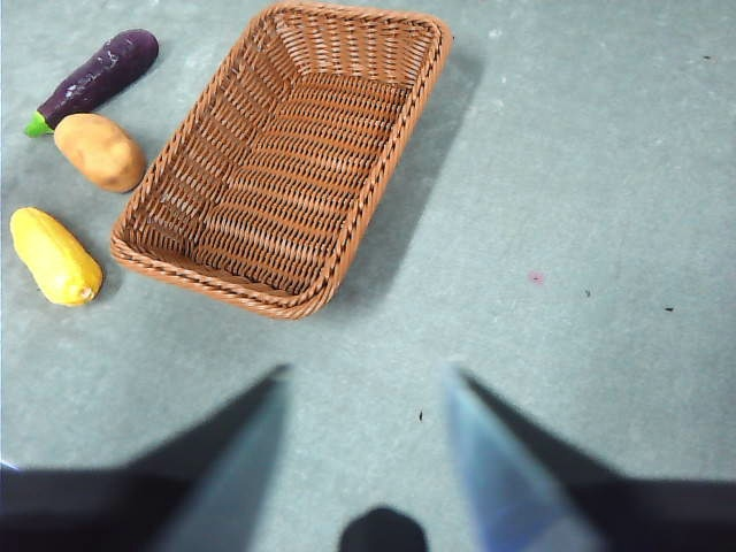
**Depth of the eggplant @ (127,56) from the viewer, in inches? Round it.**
21 in

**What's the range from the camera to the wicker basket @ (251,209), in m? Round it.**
0.45 m

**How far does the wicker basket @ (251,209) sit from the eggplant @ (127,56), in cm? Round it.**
25 cm

